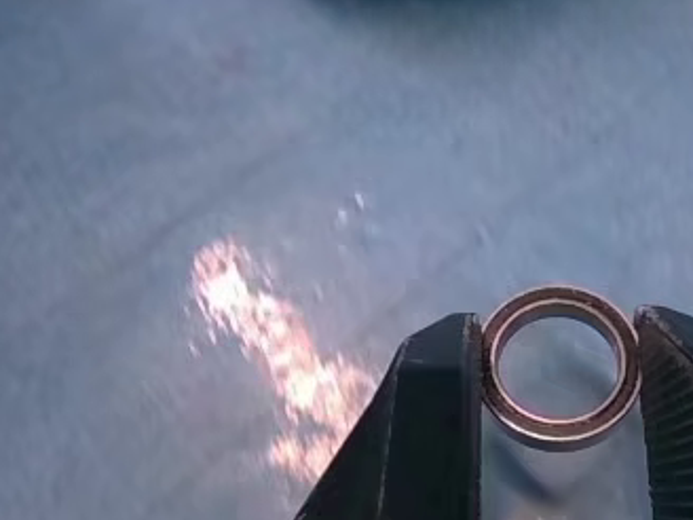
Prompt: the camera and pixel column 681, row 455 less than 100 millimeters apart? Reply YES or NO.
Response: YES

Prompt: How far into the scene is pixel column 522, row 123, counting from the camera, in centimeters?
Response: Looks like 14.1 centimeters.

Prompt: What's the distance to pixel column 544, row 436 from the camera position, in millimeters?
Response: That's 100 millimeters.

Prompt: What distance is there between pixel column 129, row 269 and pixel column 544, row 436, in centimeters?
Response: About 7.3 centimeters apart.

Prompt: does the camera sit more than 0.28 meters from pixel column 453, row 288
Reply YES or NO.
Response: NO

